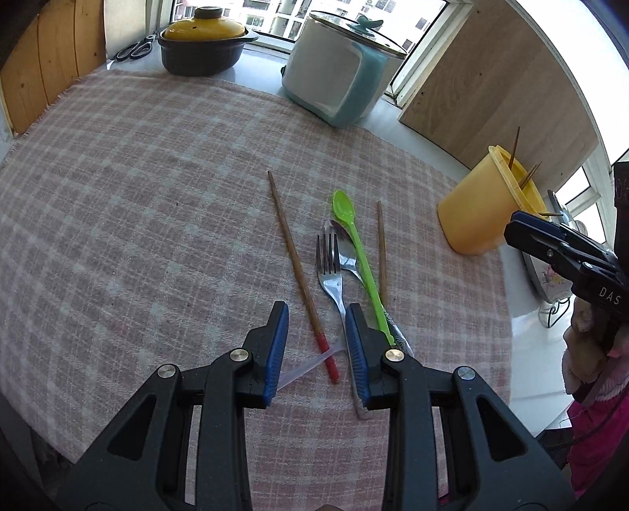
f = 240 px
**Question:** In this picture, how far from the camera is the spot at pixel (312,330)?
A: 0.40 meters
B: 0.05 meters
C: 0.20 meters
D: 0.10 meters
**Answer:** C

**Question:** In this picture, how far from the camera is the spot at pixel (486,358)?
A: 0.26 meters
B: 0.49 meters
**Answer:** A

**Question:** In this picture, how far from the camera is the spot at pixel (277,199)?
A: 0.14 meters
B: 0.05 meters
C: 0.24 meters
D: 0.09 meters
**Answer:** C

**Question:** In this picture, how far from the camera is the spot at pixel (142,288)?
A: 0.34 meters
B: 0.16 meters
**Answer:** B

